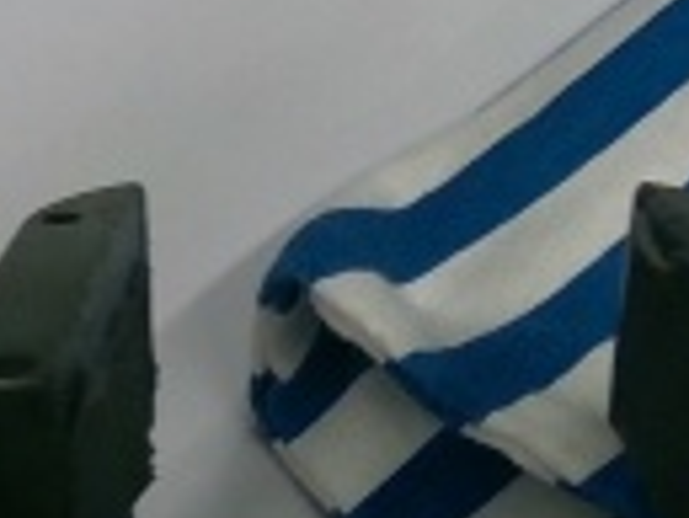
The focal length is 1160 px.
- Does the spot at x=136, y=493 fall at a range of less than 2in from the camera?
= no
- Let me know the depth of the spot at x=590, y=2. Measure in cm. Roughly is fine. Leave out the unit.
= 16
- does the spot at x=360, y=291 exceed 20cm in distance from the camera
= no
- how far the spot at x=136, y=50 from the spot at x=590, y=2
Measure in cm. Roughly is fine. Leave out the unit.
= 6
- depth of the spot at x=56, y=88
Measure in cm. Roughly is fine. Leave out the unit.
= 14
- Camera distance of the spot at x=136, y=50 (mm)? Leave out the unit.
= 147
